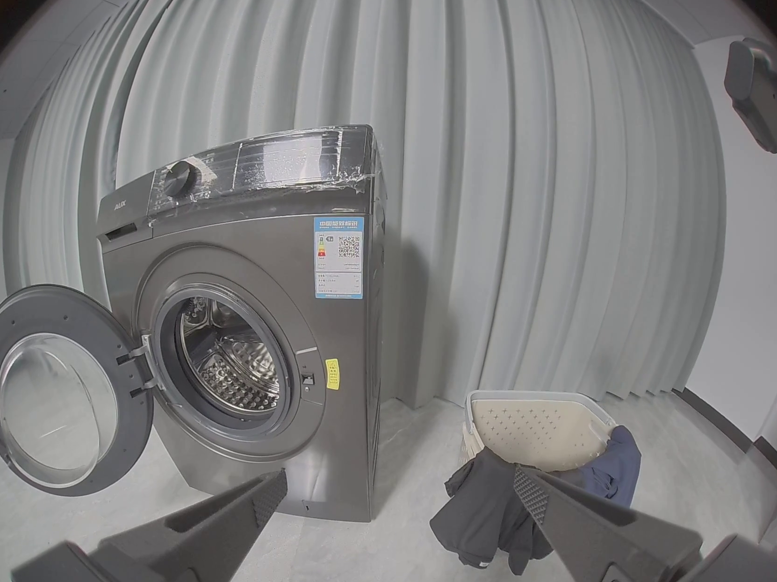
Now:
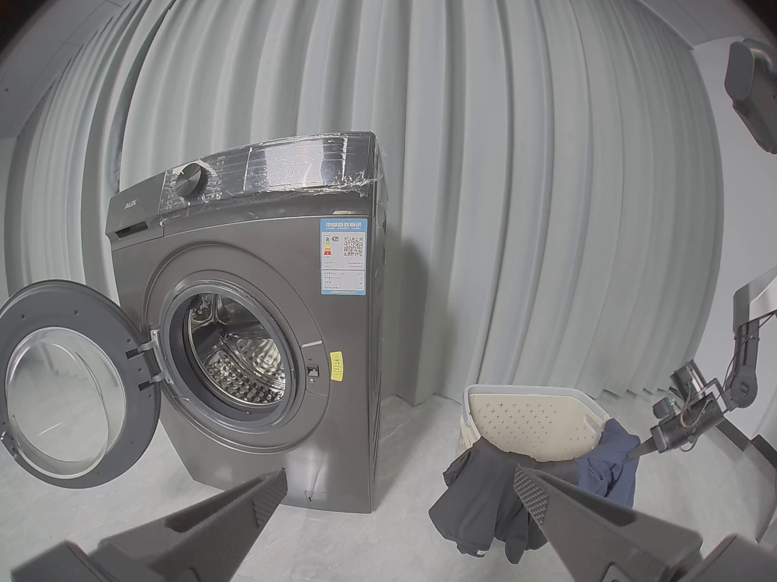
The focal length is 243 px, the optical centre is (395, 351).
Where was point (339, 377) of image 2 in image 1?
[335, 385]
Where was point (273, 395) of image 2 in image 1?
[269, 401]
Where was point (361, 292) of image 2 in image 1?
[357, 295]
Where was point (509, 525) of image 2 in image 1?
[513, 536]
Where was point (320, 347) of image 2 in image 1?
[315, 354]
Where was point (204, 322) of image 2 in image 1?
[199, 325]
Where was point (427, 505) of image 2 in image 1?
[428, 514]
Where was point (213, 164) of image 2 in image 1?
[203, 162]
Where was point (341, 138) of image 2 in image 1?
[336, 131]
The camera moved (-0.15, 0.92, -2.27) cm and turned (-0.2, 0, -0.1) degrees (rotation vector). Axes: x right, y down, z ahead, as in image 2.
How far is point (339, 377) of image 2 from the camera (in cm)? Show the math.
In image 1: (335, 385)
Lens distortion: small
With the camera's turn undone = (335, 385) rotated by (0.2, 0, 0.1) degrees = (335, 384)
Disparity in y = 384 - 377 = 7 px, too small to triangulate
Depth by eye ≈ 41.6 cm
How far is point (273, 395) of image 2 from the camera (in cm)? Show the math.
In image 1: (269, 401)
Lens distortion: too large to triangulate
Depth by eye ≈ 63.6 cm
